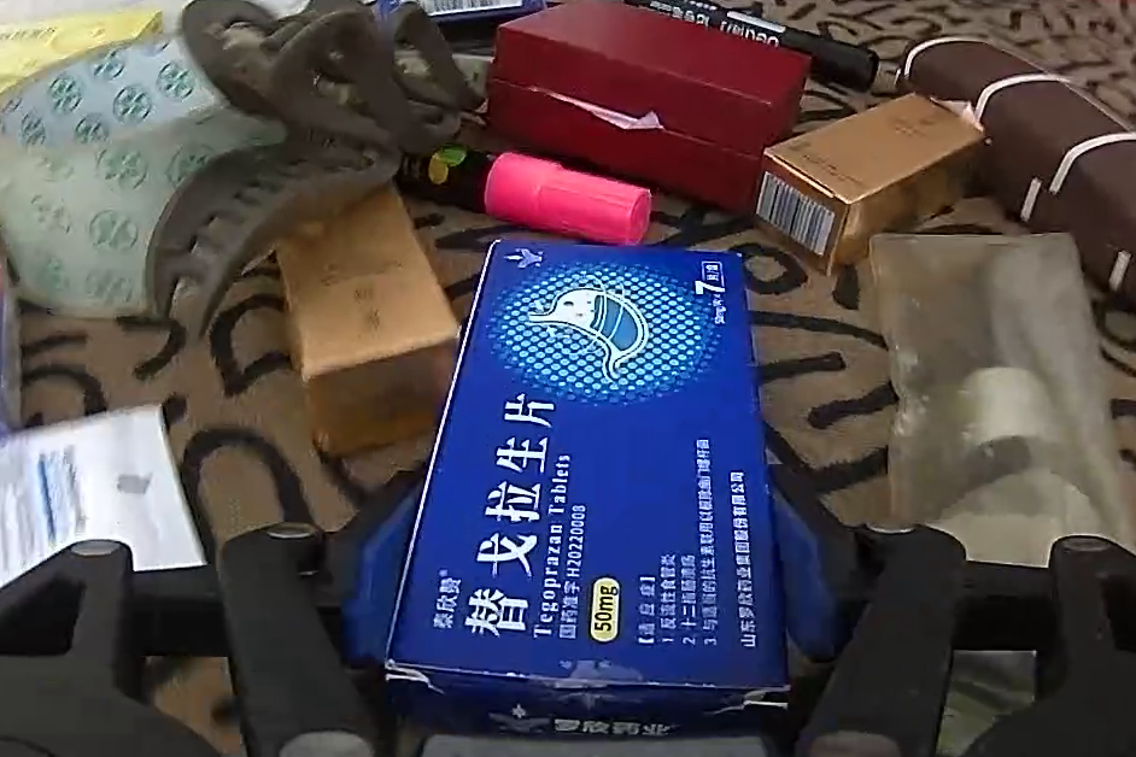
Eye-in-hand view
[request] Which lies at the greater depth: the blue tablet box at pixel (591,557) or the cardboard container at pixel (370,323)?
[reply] The cardboard container
